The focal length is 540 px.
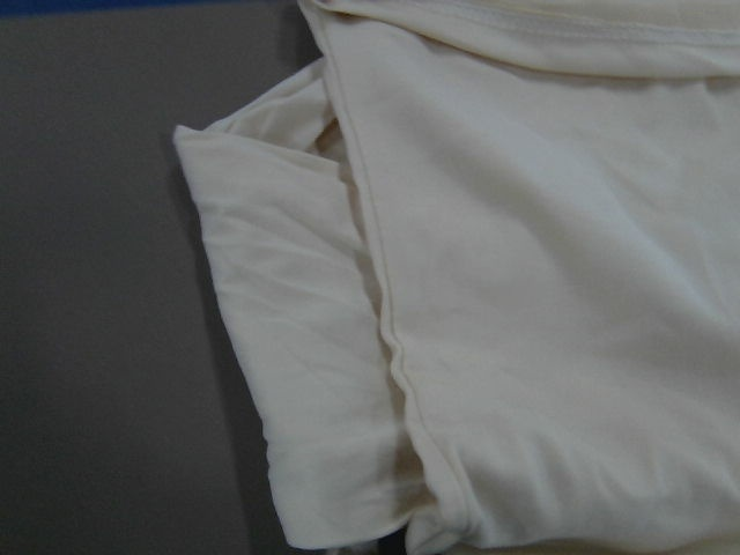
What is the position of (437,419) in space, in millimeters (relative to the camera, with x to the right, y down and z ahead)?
(21, 43, 167)

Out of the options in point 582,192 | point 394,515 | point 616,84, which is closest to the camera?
point 394,515

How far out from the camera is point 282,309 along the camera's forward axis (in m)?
0.181

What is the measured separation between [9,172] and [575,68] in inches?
8.90

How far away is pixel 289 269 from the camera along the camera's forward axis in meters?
0.186

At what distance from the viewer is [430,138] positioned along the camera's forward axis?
0.681 feet

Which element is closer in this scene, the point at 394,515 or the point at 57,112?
the point at 394,515

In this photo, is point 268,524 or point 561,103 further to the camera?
point 561,103

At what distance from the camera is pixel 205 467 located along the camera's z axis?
0.565 ft

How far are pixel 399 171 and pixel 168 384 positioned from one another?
0.366 feet

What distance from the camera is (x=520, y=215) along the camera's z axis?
20.3 cm

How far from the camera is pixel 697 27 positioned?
240 mm

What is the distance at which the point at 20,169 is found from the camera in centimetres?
19.3

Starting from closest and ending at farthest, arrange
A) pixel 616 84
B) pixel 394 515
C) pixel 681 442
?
pixel 394 515 → pixel 681 442 → pixel 616 84

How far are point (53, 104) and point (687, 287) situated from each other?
24.7 cm

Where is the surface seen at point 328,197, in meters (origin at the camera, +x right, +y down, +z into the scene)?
(-0.015, -0.031, 0.197)

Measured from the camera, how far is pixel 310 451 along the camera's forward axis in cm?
16.0

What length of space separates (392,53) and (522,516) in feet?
0.575

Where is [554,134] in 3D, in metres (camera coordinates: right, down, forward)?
(0.075, -0.060, 0.221)

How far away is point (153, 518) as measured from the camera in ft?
0.548

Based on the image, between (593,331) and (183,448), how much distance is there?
148mm

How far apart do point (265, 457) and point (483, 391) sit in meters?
0.075
